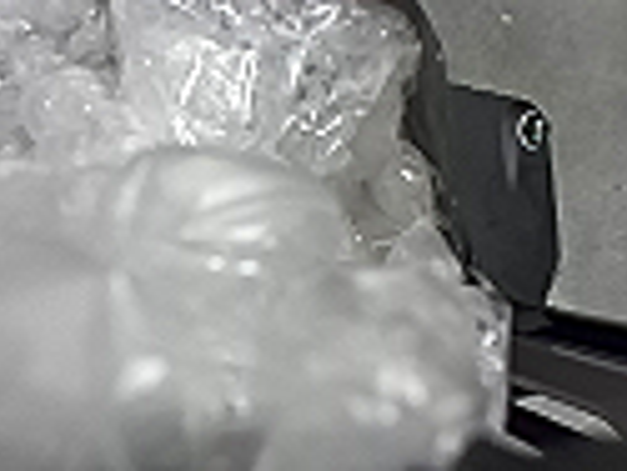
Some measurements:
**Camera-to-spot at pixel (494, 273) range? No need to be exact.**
Around 61cm.

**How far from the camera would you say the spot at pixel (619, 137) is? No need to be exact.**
Around 122cm.

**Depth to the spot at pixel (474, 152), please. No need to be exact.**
Around 62cm.

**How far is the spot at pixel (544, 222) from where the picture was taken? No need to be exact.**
Around 67cm.

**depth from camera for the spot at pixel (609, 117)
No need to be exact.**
Around 120cm.

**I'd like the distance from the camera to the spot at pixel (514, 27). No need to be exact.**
Around 103cm.

